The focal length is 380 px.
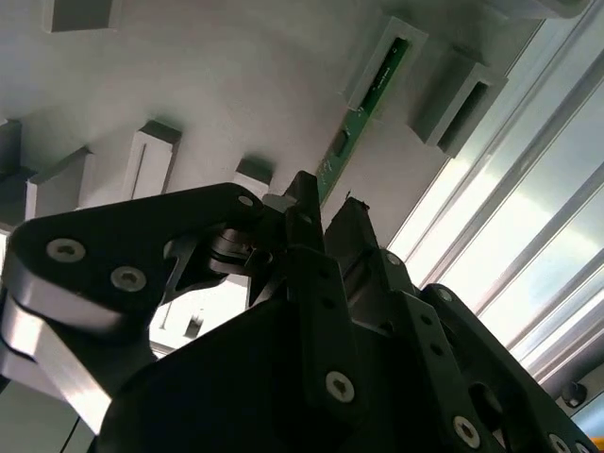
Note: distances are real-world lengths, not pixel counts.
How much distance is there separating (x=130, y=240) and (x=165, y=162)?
0.104m

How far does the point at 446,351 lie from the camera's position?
85 mm

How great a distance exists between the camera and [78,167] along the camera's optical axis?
180 millimetres

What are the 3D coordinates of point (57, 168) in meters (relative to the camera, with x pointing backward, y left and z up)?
(-0.165, 0.109, 0.025)

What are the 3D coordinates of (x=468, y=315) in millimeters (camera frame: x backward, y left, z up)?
(-115, -52, -28)

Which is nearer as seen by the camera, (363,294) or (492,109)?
(363,294)

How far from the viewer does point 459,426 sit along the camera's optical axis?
0.066m

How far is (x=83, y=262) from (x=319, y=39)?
12.9 centimetres

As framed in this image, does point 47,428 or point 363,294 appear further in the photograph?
point 47,428

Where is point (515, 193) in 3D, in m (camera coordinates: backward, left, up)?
(-0.195, -0.113, 0.016)

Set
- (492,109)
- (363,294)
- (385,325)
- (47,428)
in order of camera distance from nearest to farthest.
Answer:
(385,325)
(363,294)
(492,109)
(47,428)

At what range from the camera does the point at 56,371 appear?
0.225 feet

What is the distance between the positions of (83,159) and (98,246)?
0.432 ft

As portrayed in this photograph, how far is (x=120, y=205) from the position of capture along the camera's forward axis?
87mm

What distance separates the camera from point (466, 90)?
5.62 inches

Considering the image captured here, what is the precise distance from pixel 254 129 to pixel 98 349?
0.418ft

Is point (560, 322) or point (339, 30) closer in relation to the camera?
point (339, 30)

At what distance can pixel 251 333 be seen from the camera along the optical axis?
7.6 centimetres

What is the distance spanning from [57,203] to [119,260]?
12.8 cm

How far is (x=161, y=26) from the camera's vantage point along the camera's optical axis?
6.05 inches

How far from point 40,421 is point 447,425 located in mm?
1651

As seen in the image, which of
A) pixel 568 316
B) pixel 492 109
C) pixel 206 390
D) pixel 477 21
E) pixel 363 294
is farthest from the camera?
pixel 568 316

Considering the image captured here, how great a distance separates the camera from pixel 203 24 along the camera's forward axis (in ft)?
0.501
